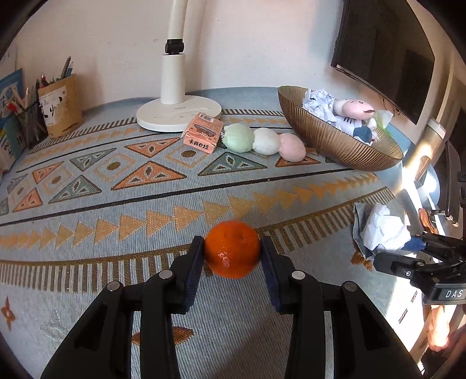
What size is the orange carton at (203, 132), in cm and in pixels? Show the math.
Real span ≈ 4.3 cm
Opposite edges: (187, 126), (219, 139)
Span in pixels = √((219 - 187)² + (139 - 126)²) = 35 px
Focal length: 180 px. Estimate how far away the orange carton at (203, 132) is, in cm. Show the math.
Depth = focal length · real span / span in pixels = 180 · 4.3 / 35 = 22.1 cm
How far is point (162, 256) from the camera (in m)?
0.125
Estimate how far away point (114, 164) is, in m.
0.188
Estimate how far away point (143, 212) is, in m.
0.149
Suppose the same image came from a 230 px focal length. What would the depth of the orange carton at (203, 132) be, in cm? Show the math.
Depth = focal length · real span / span in pixels = 230 · 4.3 / 35 = 28.3 cm
